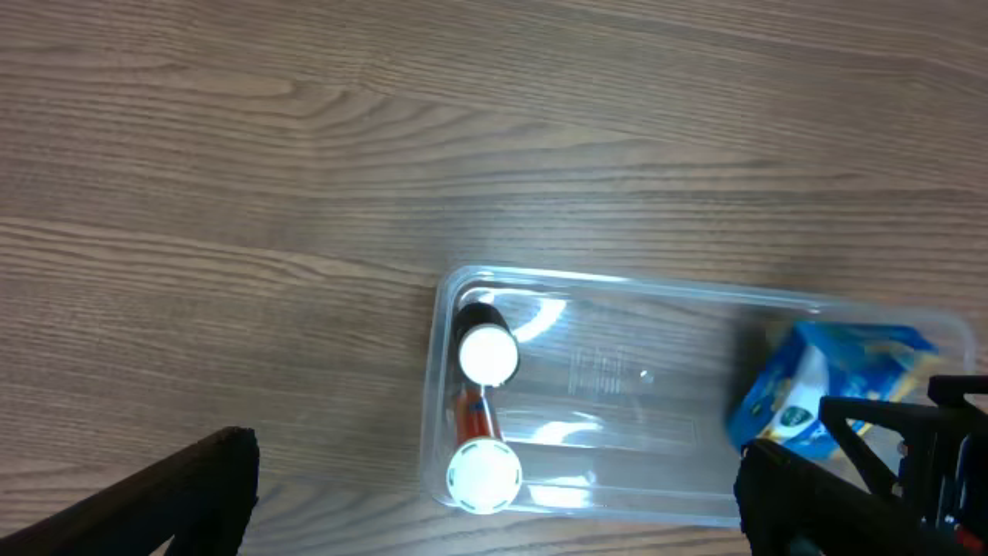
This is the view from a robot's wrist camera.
Prompt: How far do I shift left or right to line up with the white cap @ 488,346? Answer in metres.
Response: Left: 0.003 m.

Prompt: How far ahead of the fingertips is the white cap @ 488,346, measured along the gripper's pointing direction?
Options: 0.138 m | 0.023 m | 0.075 m | 0.041 m
Response: 0.138 m

Prompt: Distance, please: fingertips to the container @ 646,352.
Options: 0.304 m | 0.170 m
Response: 0.304 m

